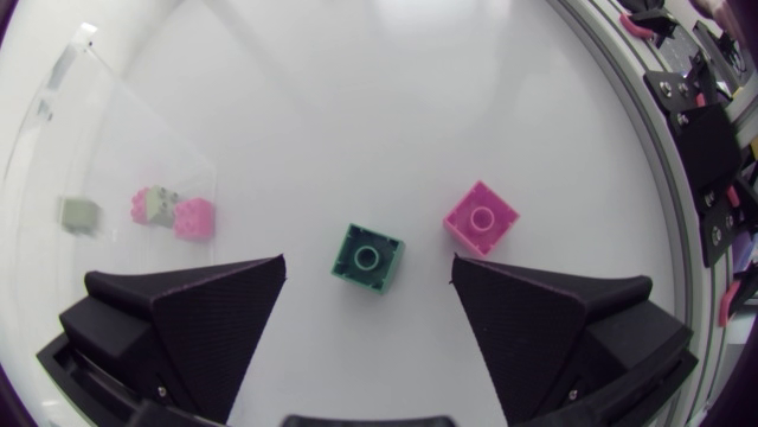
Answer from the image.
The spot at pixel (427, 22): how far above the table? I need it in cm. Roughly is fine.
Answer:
~0 cm
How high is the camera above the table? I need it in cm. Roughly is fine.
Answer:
~16 cm
